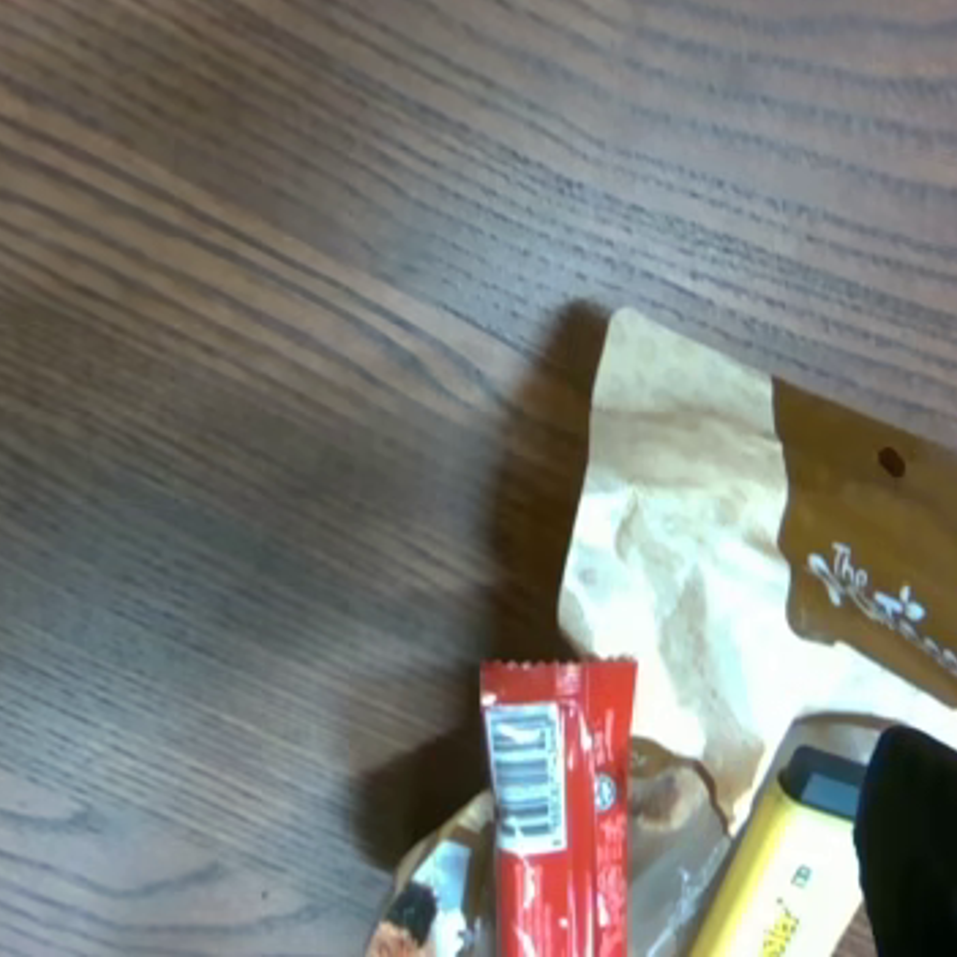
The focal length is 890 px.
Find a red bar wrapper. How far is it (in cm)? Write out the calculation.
Location: (557, 707)
Endpoints: (497, 808), (625, 808)
Span in pixels = 625 − 497 = 128 px
Physical span ≈ 2.8 cm
Depth = focal length × physical span ÷ span in pixels = 890 × 2.8 ÷ 128 = 19.5 cm
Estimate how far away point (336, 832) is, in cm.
24.5
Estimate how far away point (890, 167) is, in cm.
21.0
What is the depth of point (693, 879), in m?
0.199
